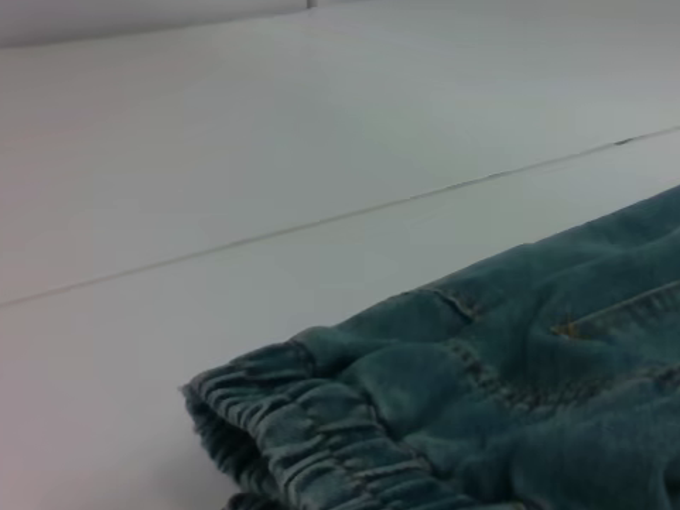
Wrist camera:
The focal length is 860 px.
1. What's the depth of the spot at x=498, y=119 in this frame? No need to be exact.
Close to 627mm.
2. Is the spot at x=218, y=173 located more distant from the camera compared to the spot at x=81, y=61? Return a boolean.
False
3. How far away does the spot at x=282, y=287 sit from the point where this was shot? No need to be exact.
Depth: 398mm.
